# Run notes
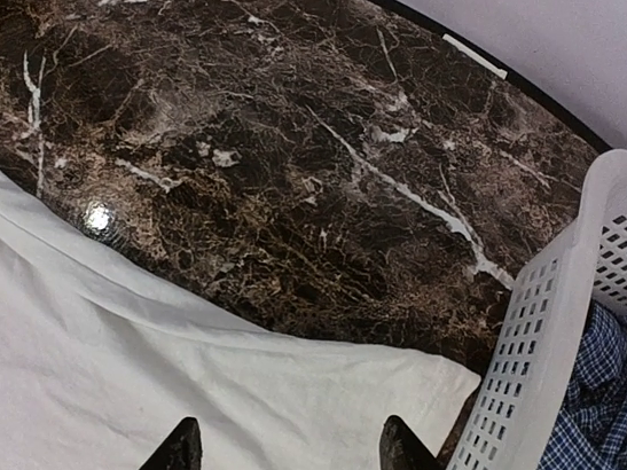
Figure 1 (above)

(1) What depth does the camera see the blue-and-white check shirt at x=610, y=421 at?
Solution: 173 mm.
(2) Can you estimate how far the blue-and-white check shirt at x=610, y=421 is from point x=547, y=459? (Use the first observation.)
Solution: 50 mm.
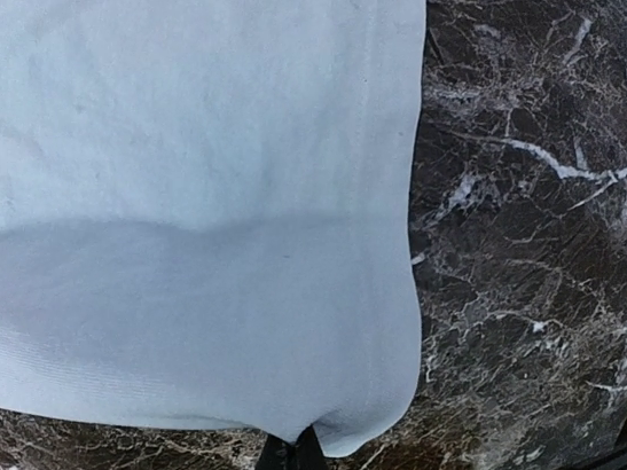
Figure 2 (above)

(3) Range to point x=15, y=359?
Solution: 127 mm.
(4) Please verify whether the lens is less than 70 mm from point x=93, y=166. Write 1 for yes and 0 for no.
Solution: 0
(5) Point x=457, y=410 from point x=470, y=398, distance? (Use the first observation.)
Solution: 16 mm.
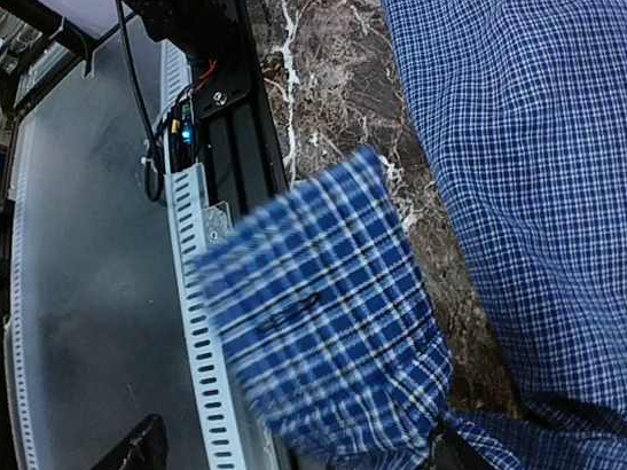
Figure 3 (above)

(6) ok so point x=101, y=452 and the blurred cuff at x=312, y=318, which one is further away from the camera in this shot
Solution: Point x=101, y=452.
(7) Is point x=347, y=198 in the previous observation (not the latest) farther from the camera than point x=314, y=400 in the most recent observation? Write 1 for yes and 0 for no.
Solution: 1
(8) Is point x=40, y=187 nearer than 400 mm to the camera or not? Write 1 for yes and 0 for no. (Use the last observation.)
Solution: 0
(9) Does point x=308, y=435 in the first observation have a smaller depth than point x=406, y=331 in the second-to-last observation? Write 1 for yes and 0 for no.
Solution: 0
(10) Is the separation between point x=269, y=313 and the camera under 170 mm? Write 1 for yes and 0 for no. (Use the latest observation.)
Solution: 1
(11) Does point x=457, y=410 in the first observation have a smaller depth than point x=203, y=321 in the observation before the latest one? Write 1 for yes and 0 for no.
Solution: 0
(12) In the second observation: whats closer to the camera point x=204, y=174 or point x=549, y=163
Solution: Point x=204, y=174.
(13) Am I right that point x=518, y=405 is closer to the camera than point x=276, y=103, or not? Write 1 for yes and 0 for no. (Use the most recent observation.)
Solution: 1
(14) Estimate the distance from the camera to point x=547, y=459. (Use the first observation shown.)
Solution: 170 mm.
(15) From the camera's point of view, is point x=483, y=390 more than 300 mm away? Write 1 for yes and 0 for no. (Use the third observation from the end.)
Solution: 0
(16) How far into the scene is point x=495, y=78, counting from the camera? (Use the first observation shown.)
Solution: 264 mm.
